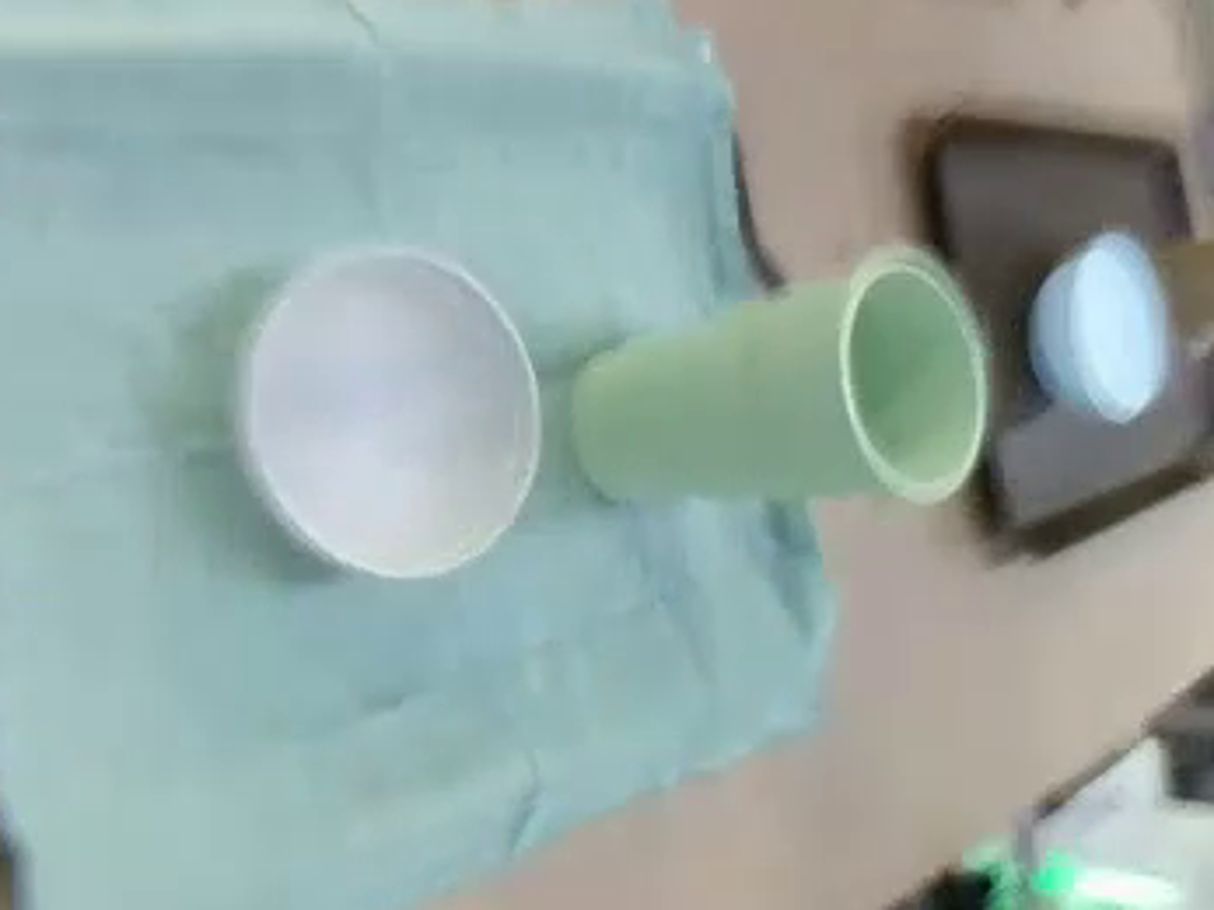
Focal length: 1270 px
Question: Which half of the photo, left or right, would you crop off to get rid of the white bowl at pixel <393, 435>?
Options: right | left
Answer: left

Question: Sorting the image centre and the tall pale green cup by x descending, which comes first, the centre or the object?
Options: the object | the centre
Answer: the object

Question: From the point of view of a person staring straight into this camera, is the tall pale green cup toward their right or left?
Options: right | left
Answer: left

